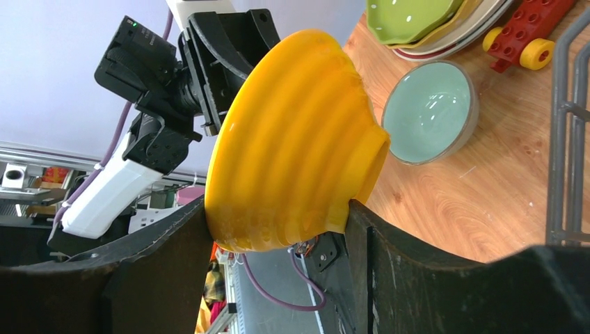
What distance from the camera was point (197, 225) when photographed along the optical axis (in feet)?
0.384

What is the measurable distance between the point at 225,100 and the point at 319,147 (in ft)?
0.459

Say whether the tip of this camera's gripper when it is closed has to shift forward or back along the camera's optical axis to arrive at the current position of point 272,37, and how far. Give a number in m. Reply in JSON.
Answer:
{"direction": "forward", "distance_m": 0.101}

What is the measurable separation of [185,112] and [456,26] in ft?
1.026

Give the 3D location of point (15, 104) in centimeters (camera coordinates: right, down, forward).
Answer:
(-57.5, -12.7, 61.5)

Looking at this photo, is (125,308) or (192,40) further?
(192,40)

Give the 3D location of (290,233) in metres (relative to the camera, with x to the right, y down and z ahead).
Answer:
(-0.001, 0.031, 0.134)

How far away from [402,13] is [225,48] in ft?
0.915

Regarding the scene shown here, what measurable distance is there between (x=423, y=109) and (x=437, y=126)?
3.2cm

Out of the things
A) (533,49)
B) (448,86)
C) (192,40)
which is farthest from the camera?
(448,86)

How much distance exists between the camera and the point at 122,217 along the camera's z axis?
0.480m

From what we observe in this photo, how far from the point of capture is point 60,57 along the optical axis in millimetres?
570

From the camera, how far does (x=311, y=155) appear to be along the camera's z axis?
0.123 m

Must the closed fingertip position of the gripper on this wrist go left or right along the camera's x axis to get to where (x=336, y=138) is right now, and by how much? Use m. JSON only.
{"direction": "right", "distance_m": 0.025}

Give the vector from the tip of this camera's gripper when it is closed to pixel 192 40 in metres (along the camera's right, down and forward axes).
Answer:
(-0.072, -0.115, 0.082)

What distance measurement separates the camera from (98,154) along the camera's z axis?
2.426 ft

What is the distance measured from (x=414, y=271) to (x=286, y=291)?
625mm

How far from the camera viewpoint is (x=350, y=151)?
5.21 inches

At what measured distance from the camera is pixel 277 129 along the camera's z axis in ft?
0.375

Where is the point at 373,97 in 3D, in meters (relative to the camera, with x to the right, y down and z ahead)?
(0.138, -0.115, 0.507)

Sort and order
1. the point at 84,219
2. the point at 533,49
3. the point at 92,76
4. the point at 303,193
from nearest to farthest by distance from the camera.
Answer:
the point at 303,193 < the point at 533,49 < the point at 84,219 < the point at 92,76

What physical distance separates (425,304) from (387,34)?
1.356ft

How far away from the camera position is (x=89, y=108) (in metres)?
0.652

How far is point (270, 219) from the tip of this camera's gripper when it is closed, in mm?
24

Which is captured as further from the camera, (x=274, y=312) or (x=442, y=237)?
(x=274, y=312)

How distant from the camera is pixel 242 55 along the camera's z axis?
224mm
